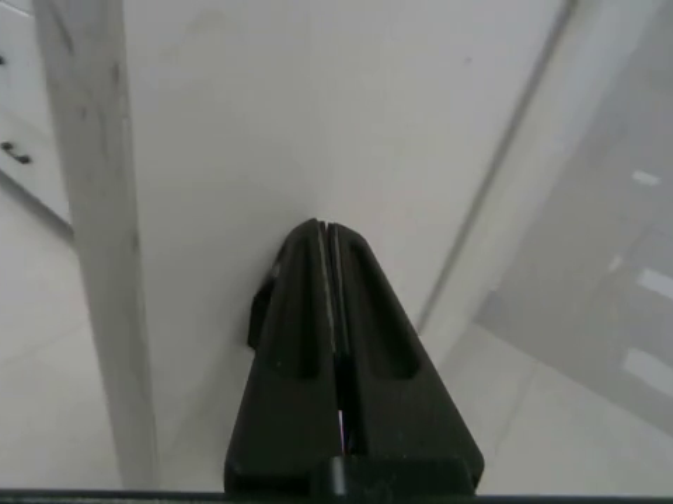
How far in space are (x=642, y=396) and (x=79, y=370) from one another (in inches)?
43.45

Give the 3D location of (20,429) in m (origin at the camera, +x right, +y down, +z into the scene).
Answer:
(-0.534, 0.301, 0.710)

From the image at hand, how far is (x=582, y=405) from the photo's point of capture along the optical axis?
1012mm

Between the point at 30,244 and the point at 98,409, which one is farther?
the point at 30,244

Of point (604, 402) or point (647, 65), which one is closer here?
point (647, 65)

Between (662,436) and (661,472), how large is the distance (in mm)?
69

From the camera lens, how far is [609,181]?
847 millimetres

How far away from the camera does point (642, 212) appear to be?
83.7cm

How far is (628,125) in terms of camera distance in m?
0.80

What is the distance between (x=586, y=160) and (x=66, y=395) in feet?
3.40

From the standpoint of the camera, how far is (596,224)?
0.89 metres

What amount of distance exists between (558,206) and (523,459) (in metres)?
0.49

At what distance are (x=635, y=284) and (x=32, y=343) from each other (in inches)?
45.84

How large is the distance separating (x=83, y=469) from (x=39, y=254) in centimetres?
60.9

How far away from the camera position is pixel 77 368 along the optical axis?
828 mm

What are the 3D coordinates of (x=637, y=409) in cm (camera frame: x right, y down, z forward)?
(59.7, 31.5, 95.8)

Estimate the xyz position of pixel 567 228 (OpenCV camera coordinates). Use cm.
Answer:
(44.1, -4.4, 91.7)

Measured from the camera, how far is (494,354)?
1085 mm

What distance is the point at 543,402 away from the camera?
1019mm

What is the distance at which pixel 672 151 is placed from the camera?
0.78m
